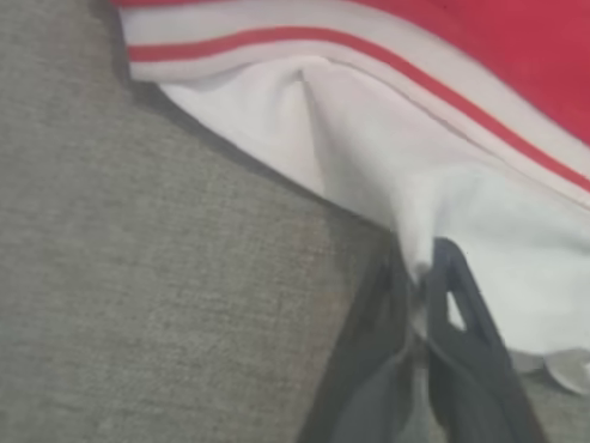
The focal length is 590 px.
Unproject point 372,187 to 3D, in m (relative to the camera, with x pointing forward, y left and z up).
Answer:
(0.126, -0.017, 0.007)

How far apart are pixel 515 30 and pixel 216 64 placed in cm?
7.5

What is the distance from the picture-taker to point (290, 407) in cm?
11.3

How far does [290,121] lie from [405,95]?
3.0 cm

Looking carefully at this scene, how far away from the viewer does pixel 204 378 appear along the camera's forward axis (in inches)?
4.49

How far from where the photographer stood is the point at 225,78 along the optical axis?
0.146m

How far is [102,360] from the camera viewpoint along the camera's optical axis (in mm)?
114

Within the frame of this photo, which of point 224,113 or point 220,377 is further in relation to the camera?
point 224,113

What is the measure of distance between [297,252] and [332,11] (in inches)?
2.43

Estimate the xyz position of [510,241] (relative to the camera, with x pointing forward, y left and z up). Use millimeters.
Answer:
(125, -47, -5)

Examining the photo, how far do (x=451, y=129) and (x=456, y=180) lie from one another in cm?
2.6

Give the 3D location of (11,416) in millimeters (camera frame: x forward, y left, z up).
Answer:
(108, 45, -32)

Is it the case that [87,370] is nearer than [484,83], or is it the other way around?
[87,370]

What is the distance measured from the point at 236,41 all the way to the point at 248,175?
1.26 inches

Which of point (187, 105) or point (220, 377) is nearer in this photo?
point (220, 377)

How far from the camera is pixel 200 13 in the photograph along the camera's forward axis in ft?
0.461

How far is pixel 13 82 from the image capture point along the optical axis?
14.8 cm

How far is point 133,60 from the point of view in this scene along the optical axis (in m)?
0.140

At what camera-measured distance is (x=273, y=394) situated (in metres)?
0.114

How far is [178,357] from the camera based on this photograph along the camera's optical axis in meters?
0.116

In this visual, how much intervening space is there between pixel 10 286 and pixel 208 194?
0.133 ft
